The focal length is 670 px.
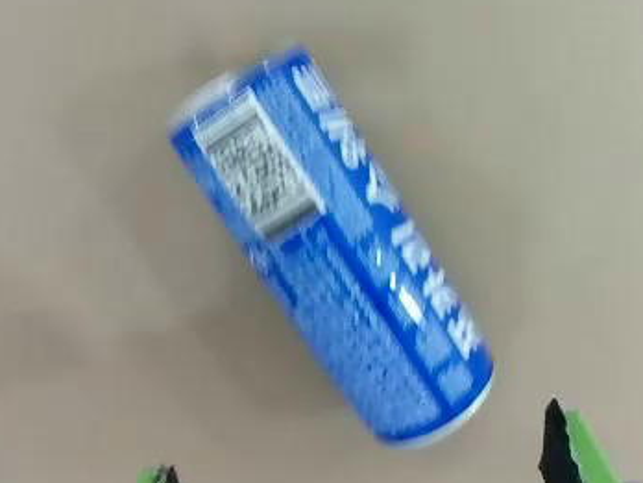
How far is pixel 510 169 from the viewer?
10.97 inches

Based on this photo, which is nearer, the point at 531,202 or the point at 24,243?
the point at 24,243

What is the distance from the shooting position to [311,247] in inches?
8.07

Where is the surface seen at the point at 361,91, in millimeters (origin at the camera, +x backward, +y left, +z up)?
(-252, -15, 57)

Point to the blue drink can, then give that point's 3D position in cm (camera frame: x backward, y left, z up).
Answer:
(333, 269), at (-20.7, -0.4, -0.9)

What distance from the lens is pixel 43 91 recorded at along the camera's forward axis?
21.9cm

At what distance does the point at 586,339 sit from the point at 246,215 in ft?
0.633

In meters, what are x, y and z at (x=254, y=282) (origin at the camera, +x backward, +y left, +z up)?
(-0.256, 0.026, -0.016)

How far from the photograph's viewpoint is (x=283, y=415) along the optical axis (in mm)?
272

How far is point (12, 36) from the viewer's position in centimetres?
21.1

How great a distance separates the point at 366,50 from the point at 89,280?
0.446 feet

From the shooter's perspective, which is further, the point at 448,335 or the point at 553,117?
the point at 553,117

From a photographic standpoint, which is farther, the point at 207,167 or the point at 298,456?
the point at 298,456

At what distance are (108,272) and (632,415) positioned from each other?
0.880 feet

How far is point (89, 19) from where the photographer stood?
8.59 inches

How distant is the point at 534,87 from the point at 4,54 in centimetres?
21.4

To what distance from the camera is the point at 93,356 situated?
0.801 feet

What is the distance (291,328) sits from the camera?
26.5 cm
